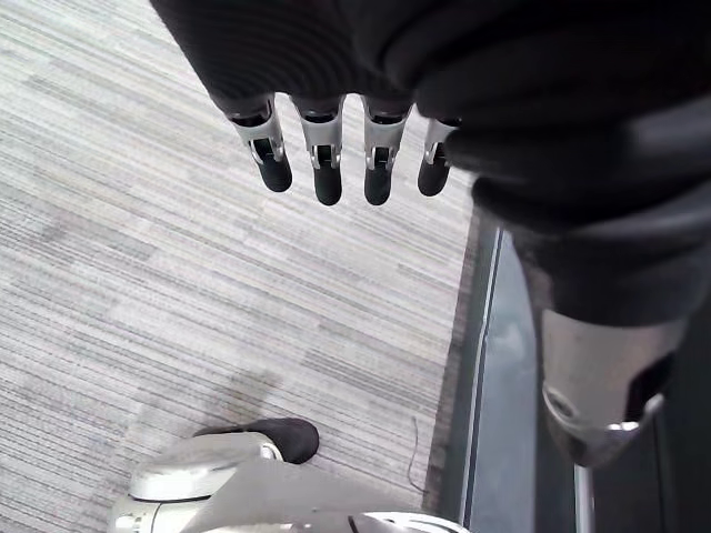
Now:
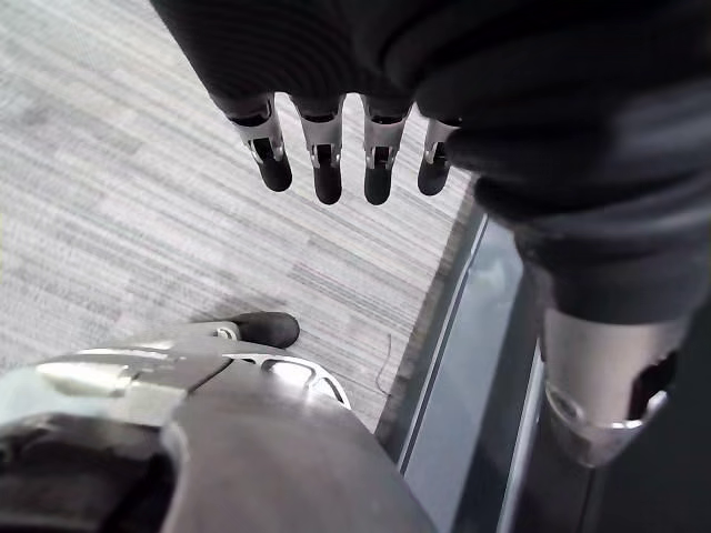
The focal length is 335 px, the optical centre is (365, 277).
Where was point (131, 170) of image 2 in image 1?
[144, 275]
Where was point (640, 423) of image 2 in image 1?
on the gripper
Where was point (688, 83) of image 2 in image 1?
on the gripper
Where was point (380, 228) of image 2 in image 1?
[388, 305]
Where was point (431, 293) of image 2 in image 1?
[450, 367]
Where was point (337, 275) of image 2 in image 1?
[351, 358]
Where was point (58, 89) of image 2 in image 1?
[77, 207]
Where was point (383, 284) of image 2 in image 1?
[400, 363]
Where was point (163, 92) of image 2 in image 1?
[177, 202]
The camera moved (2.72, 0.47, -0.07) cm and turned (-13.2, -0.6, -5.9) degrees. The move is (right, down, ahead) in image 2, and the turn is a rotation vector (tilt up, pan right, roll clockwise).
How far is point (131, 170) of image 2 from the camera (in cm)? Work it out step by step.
Match in image 1: (144, 275)
Lens distortion: small
Corrected for the turn = (144, 275) rotated by (13.2, 0.6, 5.9) degrees = (147, 173)
Parallax in x = 147 − 131 = 16 px
Pixels from centre = 147 − 365 = -218 px
Depth = (focal length × move right − pixels from centre × move ahead) / parallax = (335 × 2.72 − (-218) × (-0.07)) / 16 = (911.2 − 15.26) / 16 = 895.94 / 16 = 56.0 cm
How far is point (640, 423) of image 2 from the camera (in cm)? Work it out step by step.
Match in image 1: it moves with the camera, so can't triangulate
Estimated depth ≈ 8.2 cm
